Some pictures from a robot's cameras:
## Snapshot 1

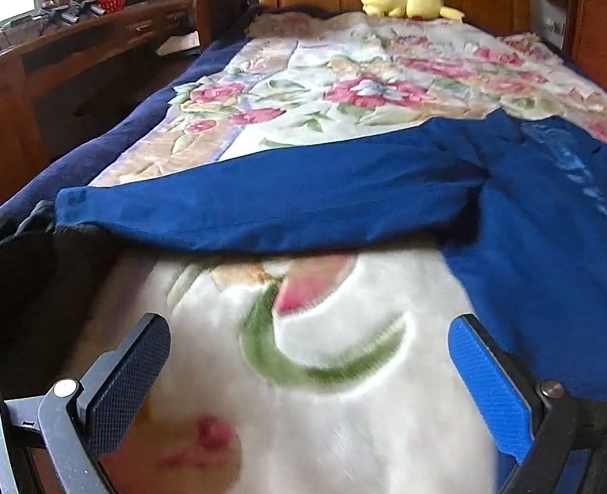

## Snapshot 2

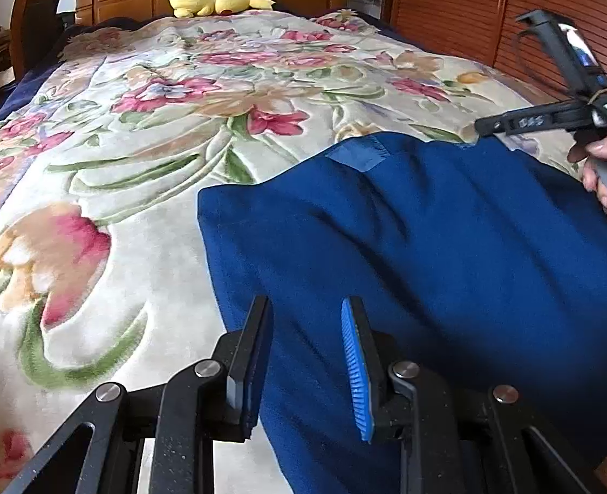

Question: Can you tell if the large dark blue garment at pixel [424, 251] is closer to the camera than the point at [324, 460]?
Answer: no

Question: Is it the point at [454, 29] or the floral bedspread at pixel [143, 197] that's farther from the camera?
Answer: point at [454, 29]

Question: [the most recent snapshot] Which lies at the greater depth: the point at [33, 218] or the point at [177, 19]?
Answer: point at [177, 19]

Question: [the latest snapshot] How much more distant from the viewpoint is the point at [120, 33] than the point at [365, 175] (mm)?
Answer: 620

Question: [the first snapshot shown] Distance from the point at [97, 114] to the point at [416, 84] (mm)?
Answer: 846

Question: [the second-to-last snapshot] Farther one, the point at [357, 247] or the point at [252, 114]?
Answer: point at [252, 114]

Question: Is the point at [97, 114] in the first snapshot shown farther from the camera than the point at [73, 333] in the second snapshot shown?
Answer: yes

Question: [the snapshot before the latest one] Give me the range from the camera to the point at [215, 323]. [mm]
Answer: 184

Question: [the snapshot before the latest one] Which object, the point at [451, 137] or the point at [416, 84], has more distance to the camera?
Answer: point at [416, 84]

